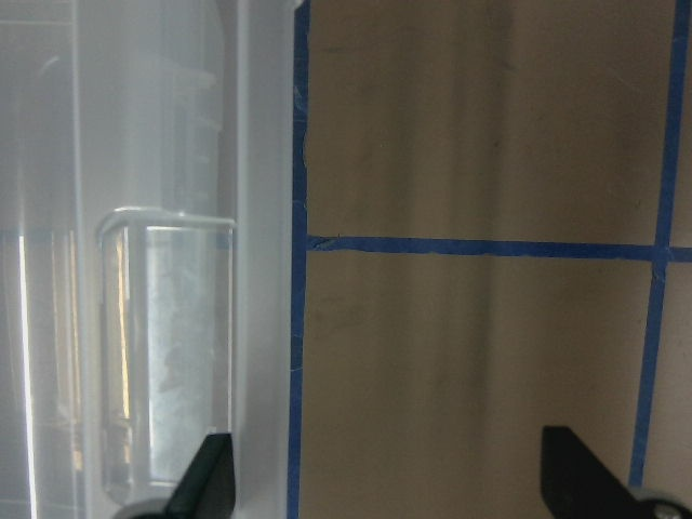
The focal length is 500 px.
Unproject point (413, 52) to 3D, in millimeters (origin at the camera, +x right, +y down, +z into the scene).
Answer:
(41, -129, 314)

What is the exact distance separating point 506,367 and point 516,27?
0.717 ft

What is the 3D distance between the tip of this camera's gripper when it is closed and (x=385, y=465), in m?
0.202

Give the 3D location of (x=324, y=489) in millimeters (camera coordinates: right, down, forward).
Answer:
(-16, 158, 345)

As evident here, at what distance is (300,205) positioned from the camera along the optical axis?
32.3 cm

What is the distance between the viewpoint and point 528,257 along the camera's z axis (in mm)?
330

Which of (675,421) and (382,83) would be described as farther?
(675,421)

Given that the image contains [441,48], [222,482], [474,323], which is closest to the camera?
[222,482]

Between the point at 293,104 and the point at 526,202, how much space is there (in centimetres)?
16.2

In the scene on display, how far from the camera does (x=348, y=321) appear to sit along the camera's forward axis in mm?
332

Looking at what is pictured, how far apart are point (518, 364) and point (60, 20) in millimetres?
360

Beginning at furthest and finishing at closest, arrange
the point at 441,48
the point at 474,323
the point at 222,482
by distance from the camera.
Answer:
1. the point at 474,323
2. the point at 441,48
3. the point at 222,482

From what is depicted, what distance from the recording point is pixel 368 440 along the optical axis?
34.2cm

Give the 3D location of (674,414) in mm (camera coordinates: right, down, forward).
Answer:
(225, 107, 345)

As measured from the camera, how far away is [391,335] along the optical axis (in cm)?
33.4

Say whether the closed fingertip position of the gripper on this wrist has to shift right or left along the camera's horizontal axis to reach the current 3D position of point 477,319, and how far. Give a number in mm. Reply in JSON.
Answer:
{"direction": "right", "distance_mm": 74}

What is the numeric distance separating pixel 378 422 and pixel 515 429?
0.094 meters

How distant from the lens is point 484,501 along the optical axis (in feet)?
1.145

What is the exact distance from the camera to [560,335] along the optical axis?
0.337m

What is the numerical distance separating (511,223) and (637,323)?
4.36 inches

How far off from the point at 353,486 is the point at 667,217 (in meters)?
0.276

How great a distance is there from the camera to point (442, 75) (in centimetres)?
31.6

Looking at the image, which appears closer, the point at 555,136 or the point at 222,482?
the point at 222,482

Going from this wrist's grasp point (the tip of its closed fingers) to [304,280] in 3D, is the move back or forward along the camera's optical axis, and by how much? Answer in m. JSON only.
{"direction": "forward", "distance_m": 0.168}

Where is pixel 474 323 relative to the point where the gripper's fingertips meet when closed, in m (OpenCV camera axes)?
(0.072, -0.015, 0.174)

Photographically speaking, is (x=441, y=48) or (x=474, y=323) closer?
(x=441, y=48)

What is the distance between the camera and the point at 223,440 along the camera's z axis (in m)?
0.138
